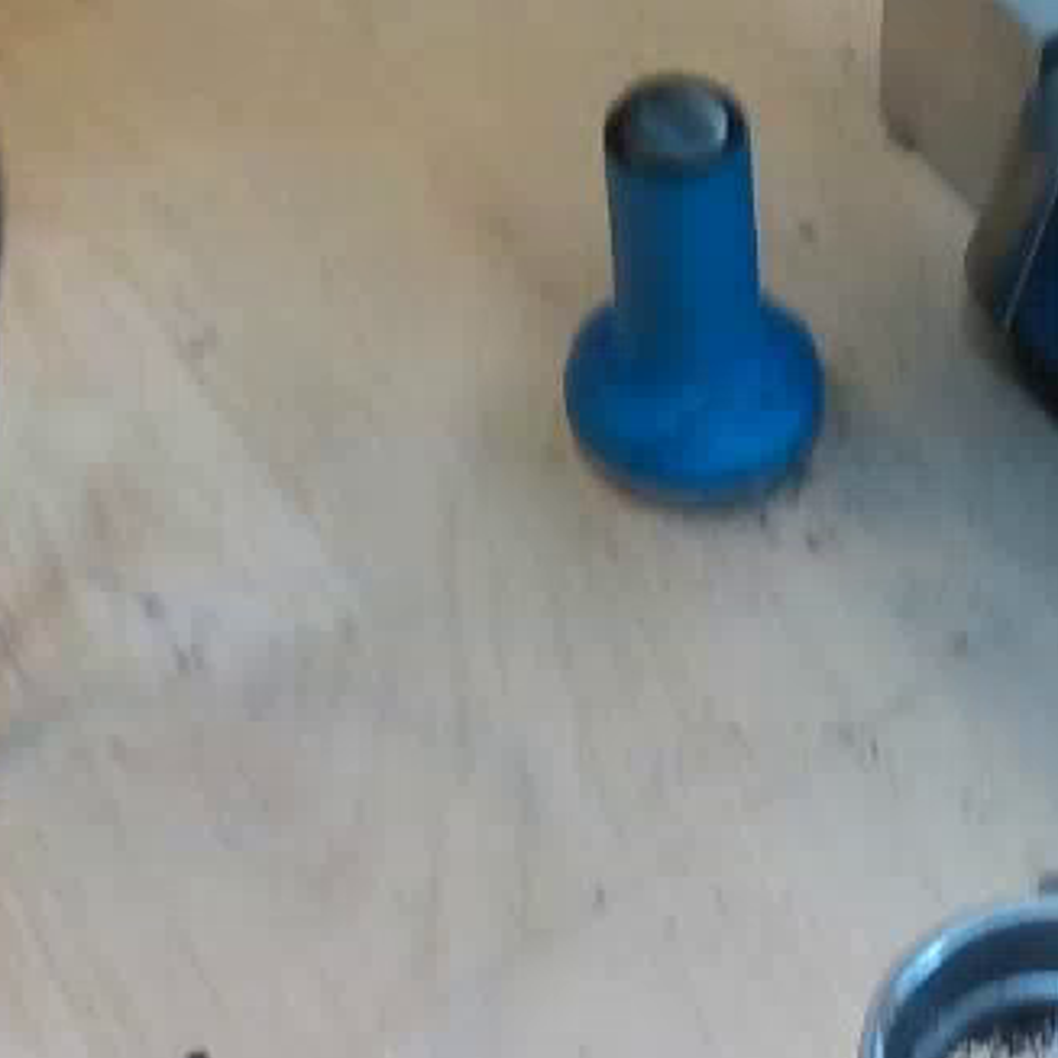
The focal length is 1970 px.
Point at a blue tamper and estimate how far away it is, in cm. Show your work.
Pixel: (690, 380)
Edge pixels: (694, 79), (694, 503)
Size in the image = 503 - 79 = 424 px
Real size ≈ 7.7 cm
Distance = focal length × real size / size in the image = 1970 × 7.7 / 424 = 35.8 cm
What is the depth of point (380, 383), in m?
0.40
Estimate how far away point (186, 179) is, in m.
0.43
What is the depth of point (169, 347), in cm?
40.6
